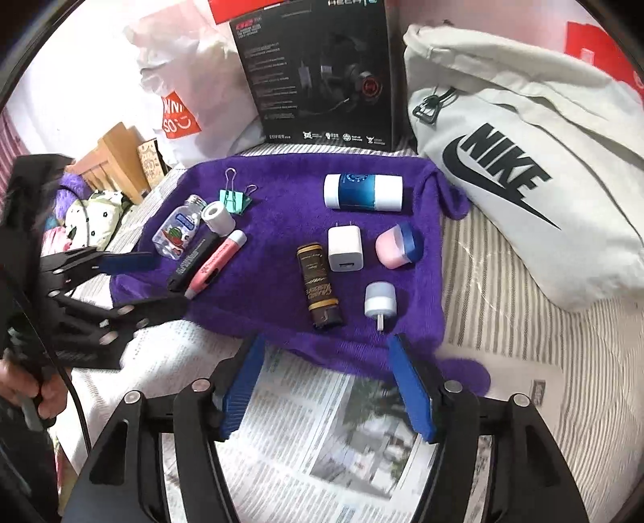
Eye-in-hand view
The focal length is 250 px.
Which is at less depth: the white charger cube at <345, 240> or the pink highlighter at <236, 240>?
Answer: the white charger cube
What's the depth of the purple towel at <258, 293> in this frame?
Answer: about 0.208 m
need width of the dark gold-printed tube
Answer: about 0.020 m
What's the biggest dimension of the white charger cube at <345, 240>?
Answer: about 0.037 m
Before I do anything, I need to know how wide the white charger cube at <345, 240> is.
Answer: about 0.026 m
